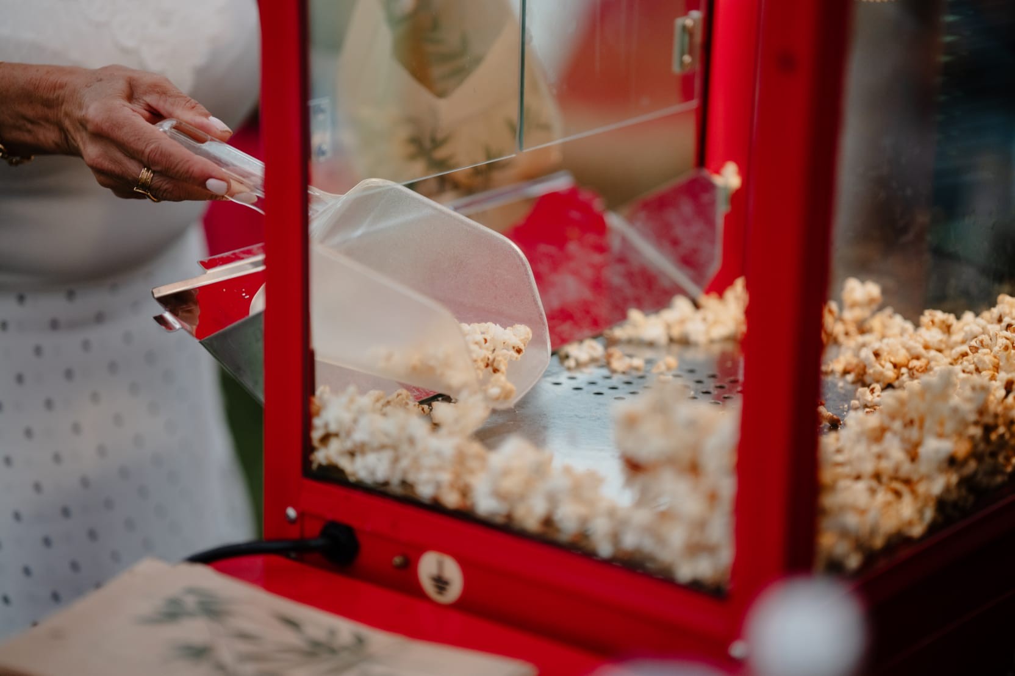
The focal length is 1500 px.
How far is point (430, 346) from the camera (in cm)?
89.1
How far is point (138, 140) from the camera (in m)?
0.98
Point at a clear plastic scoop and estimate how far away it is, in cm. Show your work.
Position in the image: (401, 281)
Edges: (157, 126), (544, 369)
Span in pixels = √((544 - 157)² + (369 - 126)²) = 457 px
Physical span ≈ 28.5 cm
Depth = focal length × physical span / span in pixels = 1500 × 28.5 / 457 = 93.5 cm
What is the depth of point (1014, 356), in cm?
96.1
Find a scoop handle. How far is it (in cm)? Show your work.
Position in the image: (224, 160)
Edges: (163, 120), (263, 194)
Span in pixels = √((263 - 163)² + (194 - 120)²) = 124 px
Physical span ≈ 8.1 cm
Depth = focal length × physical span / span in pixels = 1500 × 8.1 / 124 = 98.0 cm
